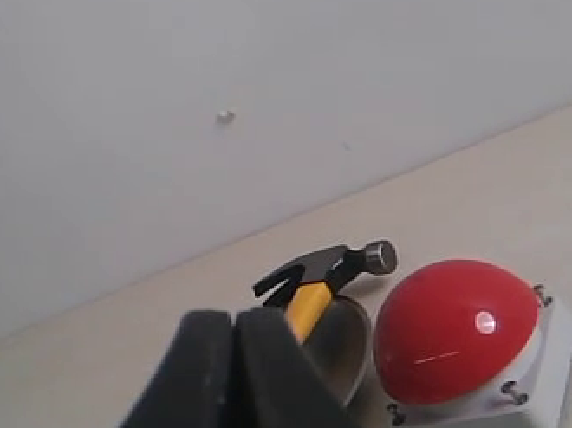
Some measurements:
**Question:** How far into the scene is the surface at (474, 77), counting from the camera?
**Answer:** Depth: 71.8 centimeters.

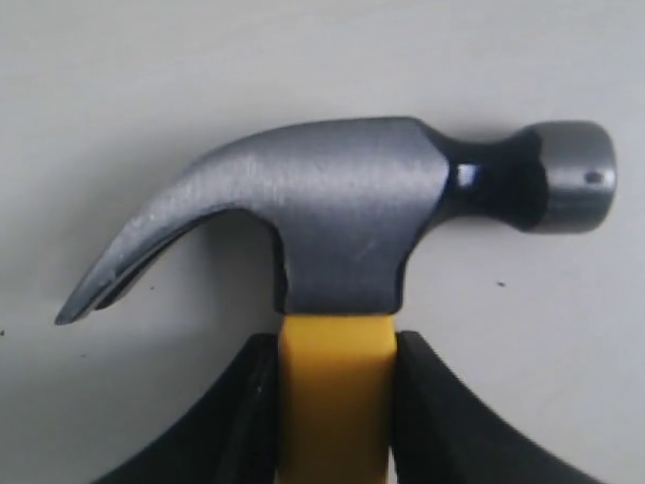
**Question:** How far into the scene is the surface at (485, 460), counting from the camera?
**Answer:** Depth: 7.0 centimeters.

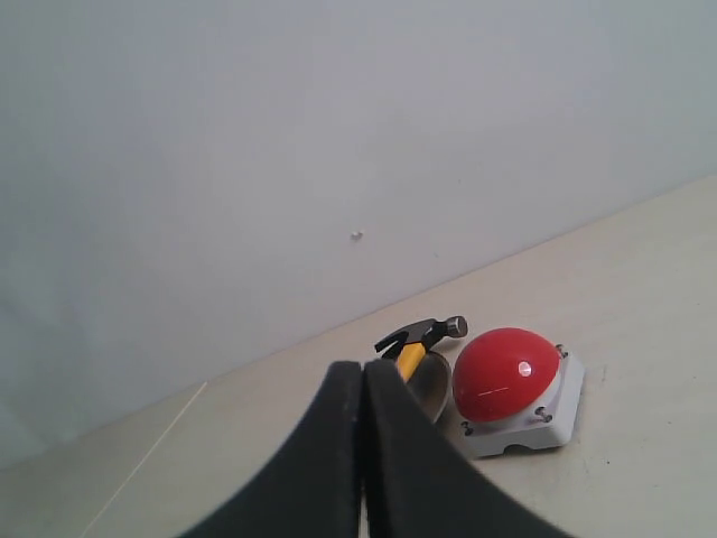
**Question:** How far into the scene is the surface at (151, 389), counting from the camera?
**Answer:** Depth: 121.8 centimeters.

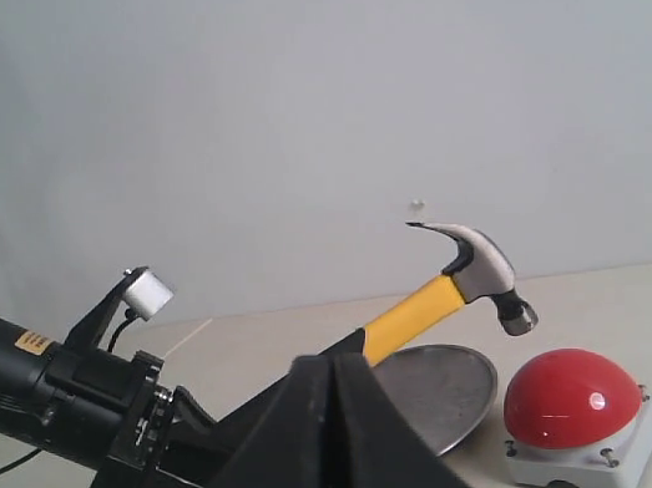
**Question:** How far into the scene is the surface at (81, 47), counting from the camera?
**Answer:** Depth: 100.9 centimeters.

